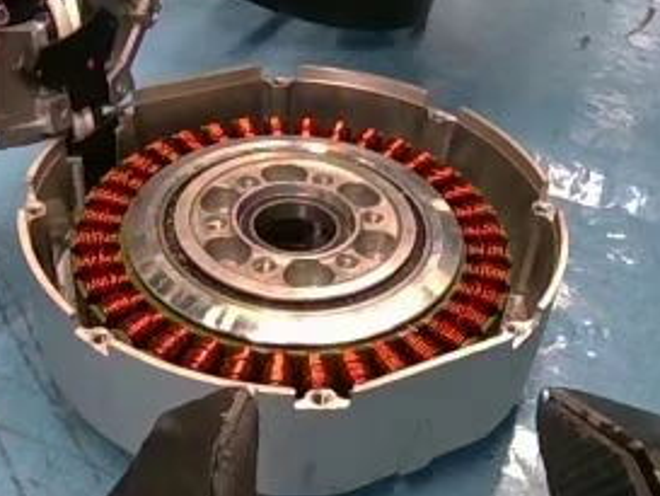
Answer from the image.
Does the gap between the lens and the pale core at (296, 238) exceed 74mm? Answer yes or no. yes
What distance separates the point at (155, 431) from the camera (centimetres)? Somewhere near 8.3cm.
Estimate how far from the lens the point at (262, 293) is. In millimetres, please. Roughly 156mm from the viewpoint.
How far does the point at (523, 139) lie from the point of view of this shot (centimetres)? It's roughly 25.3cm from the lens.
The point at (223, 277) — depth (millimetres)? Approximately 158mm.
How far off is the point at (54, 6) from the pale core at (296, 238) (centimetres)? Somewhere around 6.0cm.
